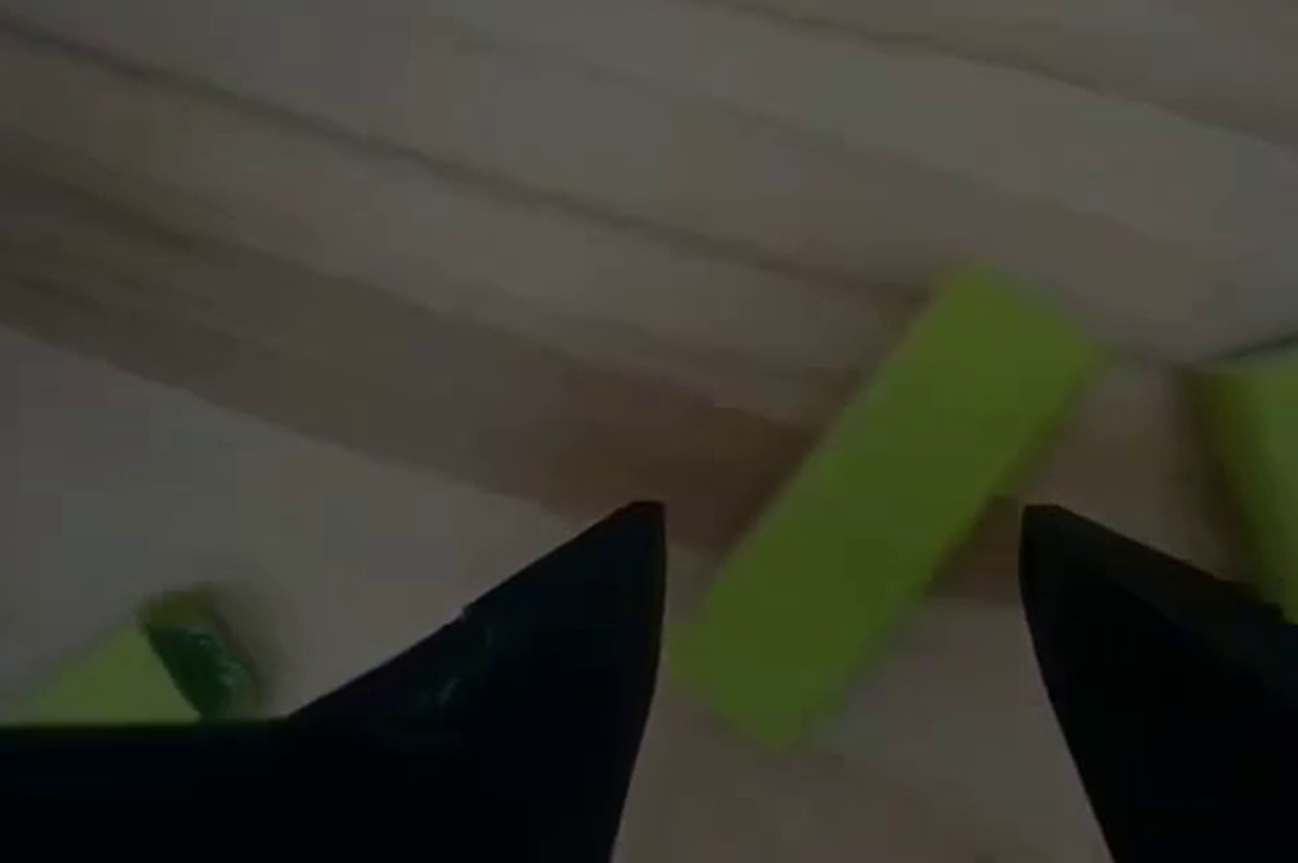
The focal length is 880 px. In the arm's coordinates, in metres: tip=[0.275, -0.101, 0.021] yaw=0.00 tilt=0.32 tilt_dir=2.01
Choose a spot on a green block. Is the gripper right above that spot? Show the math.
Green block: at (940, 427)
Going straight down, the gripper lands at: (854, 501)
Gap right in the image ≈ 0.012 m
Gap up in the image ≈ 0.011 m
Image right, in the arm's axes = (cos(yaw), sin(yaw)) = (cos(0.00), sin(0.00)) = (1.000, 0.000)
Image up, in the arm's axes = (-sin(yaw), cos(yaw)) = (0.000, 1.000)
Move = gap right * image right + gap up * image up = 0.012 * (1.000, 0.000) + 0.011 * (0.000, 1.000) = (0.012, 0.011) m
Target = tip + move = (0.275, -0.101) + (0.012, 0.011) = (0.287, -0.090) m
Length of the move = sqrt(0.012^2 + 0.011^2) = 0.016 m
Lined up (within 0.02 m)? 0.016 < 0.02, so yes
